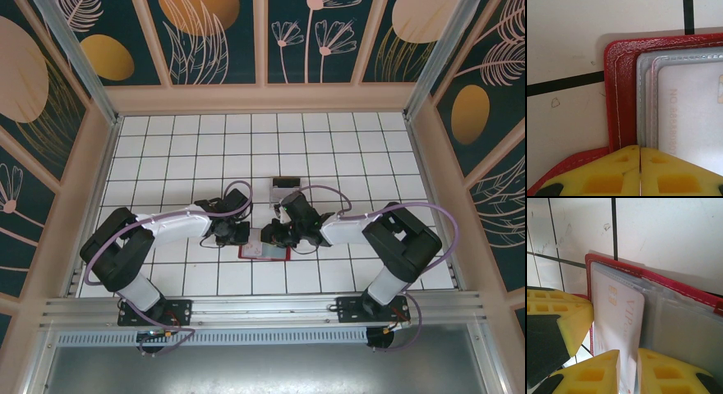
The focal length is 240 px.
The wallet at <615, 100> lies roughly 26 millimeters from the fingertips.
